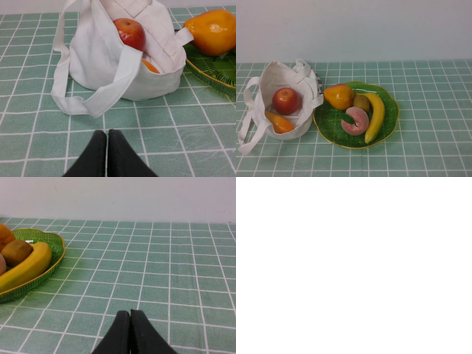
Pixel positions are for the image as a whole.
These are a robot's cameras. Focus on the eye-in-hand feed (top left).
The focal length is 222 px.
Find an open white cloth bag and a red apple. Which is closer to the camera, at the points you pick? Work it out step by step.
Open white cloth bag: at (96, 59), depth ≈ 29.7 cm
Red apple: at (130, 33), depth ≈ 34.3 cm
Compare the depths: 29.7 < 34.3
Closer to the camera: open white cloth bag
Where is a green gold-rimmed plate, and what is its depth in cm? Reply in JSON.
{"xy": [219, 73], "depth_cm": 37.5}
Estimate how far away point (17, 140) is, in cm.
28.2
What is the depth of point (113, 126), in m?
0.30
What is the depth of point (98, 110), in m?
0.23
